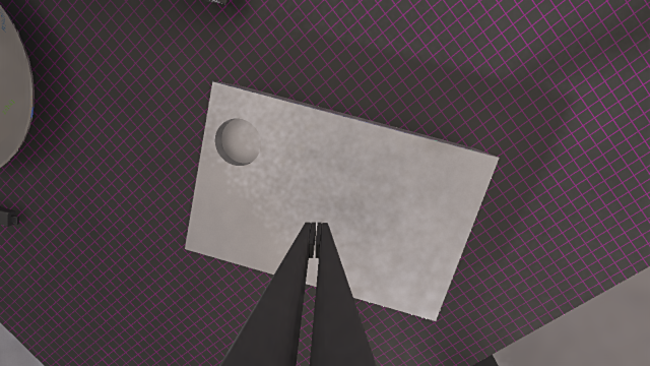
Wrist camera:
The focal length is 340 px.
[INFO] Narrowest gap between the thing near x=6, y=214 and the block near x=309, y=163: 8 inches
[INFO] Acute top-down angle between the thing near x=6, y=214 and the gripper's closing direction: 13°
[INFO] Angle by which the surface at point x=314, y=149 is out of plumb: 90°
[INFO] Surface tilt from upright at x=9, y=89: 90°
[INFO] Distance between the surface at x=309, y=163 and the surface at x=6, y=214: 12 inches
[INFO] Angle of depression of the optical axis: 76°
